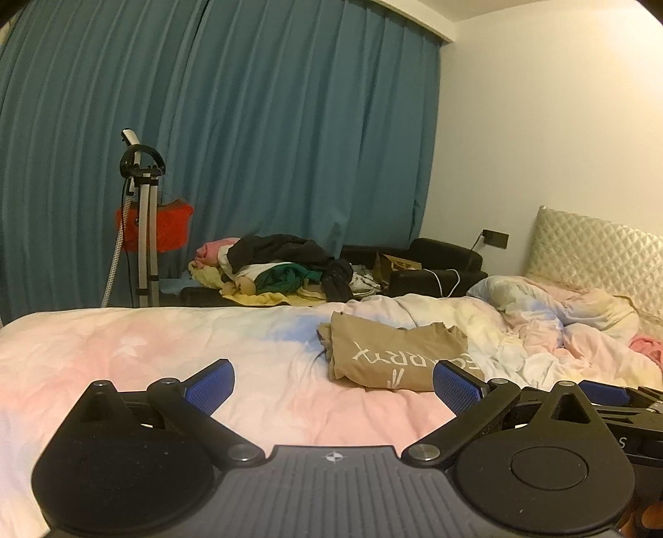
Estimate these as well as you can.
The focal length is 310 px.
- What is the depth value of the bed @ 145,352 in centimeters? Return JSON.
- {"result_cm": 48}
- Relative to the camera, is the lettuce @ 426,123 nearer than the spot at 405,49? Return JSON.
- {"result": null}
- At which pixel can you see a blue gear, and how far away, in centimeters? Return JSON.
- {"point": null, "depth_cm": null}
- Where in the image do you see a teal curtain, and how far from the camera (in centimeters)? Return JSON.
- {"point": [249, 145], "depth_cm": 152}
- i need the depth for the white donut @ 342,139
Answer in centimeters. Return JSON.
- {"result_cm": null}
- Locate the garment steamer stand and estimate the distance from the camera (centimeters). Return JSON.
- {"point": [143, 224], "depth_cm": 97}
